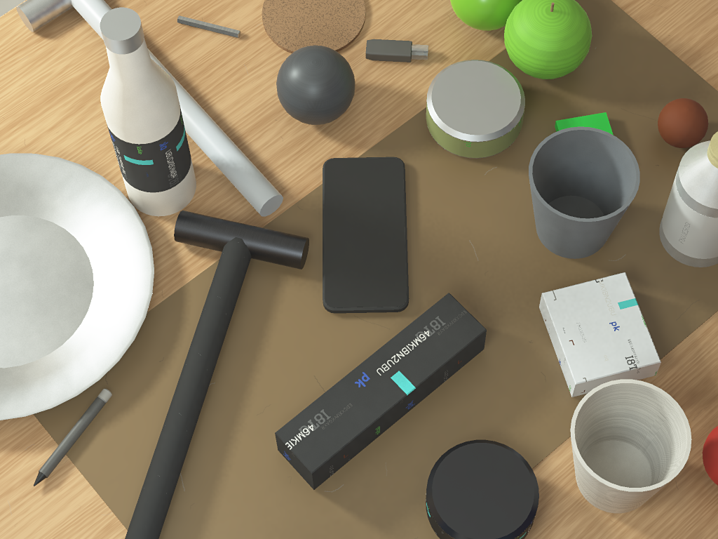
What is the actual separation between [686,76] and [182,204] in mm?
462

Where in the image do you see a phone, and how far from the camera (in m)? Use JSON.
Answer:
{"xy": [364, 235], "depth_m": 1.278}

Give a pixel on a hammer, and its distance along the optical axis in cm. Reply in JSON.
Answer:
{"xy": [205, 348], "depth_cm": 121.3}

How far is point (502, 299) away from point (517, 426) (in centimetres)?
11.3

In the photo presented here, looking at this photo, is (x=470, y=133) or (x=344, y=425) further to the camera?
(x=470, y=133)

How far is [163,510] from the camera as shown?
115.7 cm

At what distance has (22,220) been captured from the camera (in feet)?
4.251

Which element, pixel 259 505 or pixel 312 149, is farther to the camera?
pixel 312 149

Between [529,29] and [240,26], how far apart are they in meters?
0.271

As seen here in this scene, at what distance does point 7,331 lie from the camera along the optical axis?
1247 mm

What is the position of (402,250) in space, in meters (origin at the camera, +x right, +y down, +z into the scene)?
(0.037, -0.016, 1.271)

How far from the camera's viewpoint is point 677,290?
4.131ft

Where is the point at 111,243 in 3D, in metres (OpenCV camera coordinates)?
(-0.208, -0.021, 1.276)

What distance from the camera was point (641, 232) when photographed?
50.59 inches

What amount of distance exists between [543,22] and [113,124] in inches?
15.01

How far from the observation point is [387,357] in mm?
1193

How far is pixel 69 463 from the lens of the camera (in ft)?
3.931

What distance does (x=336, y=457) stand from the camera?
116.3 cm
